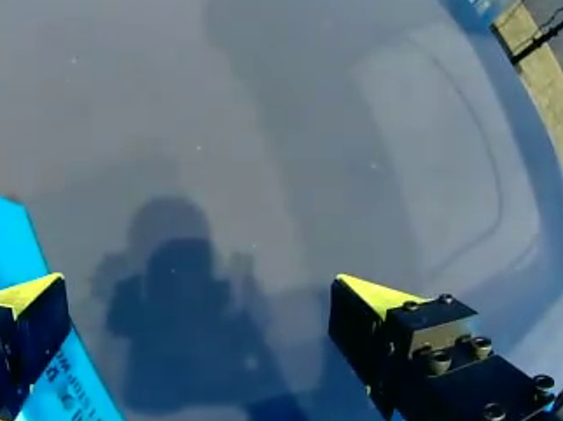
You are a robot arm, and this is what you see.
Q: How far off is pixel <111, 306> from whoever took this picture, in cm? Leave out the unit.
A: 28.4
Q: Find the distance between pixel <502, 86> and the camera. (in cm) Leave out the unit.
A: 44.0
Q: dist pixel <324, 332> to pixel <264, 48>, in cm? Leave out the unit.
A: 28.4
Q: Which is closer: pixel <264, 48>, pixel <63, 159>?
A: pixel <63, 159>
Q: Check the photo: how much farther is pixel <441, 172> than pixel <324, 332>, in cm? Leave out the unit.
A: 5.7
Q: Please tell me the depth of pixel <4, 179> as seen from the camera. (in cm) Leave out the unit.
A: 26.9
Q: dist pixel <63, 159> to pixel <4, 179>, in cm? Leave out the unit.
A: 6.4
